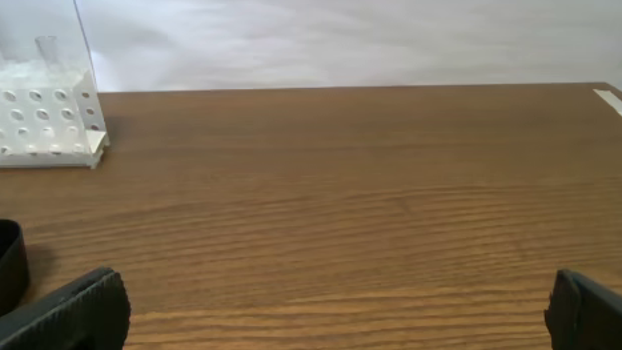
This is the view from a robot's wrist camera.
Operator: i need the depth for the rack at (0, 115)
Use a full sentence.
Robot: The photo places the rack at (0, 115) at a depth of 41.7 centimeters.
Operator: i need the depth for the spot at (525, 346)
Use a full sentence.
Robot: From the lens, the spot at (525, 346) is about 27.8 centimeters away.
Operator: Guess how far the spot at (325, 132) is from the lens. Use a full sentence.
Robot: The distance from the camera to the spot at (325, 132) is 51.4 centimeters.
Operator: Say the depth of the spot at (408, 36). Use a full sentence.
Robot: The spot at (408, 36) has a depth from the camera of 59.7 centimeters.
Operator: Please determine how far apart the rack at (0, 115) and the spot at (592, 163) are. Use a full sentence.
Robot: The segment joining the rack at (0, 115) and the spot at (592, 163) has a length of 60.4 centimeters.
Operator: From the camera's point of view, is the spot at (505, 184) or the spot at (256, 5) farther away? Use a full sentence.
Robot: Of the spot at (256, 5) and the spot at (505, 184), the one sitting further away is the spot at (256, 5).
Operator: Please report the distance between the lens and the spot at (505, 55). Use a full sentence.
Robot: The spot at (505, 55) sits 62.7 centimeters from the camera.
